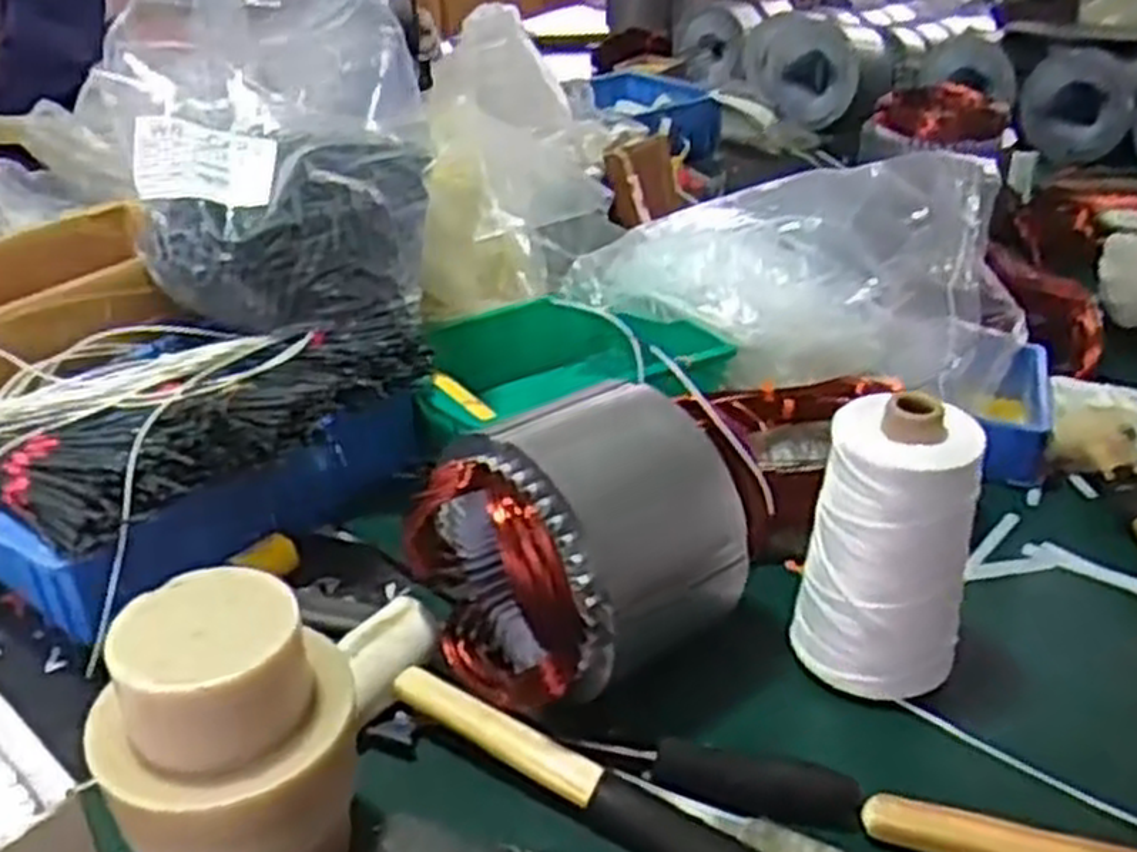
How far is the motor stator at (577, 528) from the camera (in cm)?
60.2
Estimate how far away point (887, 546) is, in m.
0.55
